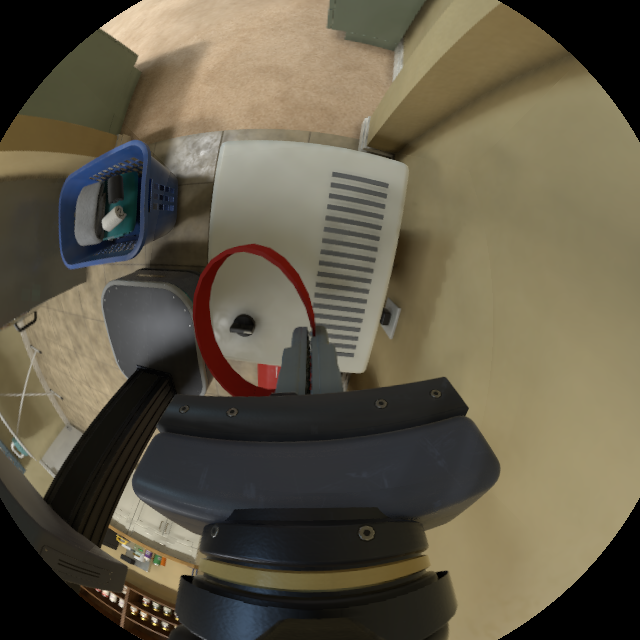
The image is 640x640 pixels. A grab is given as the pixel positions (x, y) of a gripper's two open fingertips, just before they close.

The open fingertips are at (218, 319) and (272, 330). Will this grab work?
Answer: Yes

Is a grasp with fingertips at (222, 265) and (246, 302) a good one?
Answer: No

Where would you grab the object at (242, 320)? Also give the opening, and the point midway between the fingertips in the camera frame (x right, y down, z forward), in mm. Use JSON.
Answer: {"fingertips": [[226, 320], [263, 329]], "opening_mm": 53, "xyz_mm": [-102, 7, 288]}

